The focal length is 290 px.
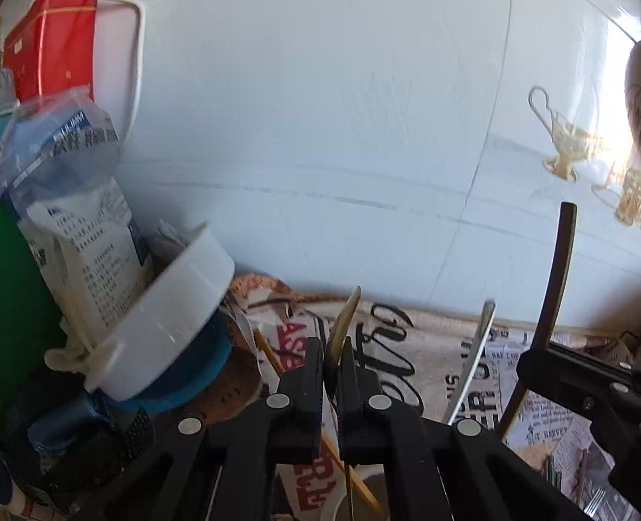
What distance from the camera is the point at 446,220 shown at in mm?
266

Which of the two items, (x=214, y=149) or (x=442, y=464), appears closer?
(x=442, y=464)

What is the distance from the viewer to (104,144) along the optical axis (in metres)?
0.18

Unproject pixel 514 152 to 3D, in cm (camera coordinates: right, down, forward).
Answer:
(18.1, -10.5, 21.0)

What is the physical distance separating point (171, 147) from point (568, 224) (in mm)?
329

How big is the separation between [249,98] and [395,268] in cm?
23.2

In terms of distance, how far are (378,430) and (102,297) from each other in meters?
0.20

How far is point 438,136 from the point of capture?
0.723ft

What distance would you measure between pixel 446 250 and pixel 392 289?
0.262 feet

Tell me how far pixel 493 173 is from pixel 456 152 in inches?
1.74

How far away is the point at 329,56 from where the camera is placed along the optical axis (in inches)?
7.64

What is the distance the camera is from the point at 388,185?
25.6cm

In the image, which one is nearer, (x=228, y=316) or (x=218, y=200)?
(x=228, y=316)

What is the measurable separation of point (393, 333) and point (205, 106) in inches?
13.15

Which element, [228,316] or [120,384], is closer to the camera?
[120,384]

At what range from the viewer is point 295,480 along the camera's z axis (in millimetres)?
207

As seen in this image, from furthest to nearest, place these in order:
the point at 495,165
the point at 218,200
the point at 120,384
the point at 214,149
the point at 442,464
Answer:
the point at 218,200
the point at 214,149
the point at 495,165
the point at 120,384
the point at 442,464

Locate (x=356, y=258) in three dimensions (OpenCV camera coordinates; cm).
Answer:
(3.9, -0.2, 31.0)

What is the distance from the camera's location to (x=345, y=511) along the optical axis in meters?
0.13

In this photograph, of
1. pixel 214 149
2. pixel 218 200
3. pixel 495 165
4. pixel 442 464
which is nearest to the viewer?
pixel 442 464

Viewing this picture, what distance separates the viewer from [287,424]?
0.07 metres

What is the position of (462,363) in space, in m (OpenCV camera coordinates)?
(0.185, 0.133, 0.324)

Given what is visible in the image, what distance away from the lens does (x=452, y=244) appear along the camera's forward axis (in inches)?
11.05
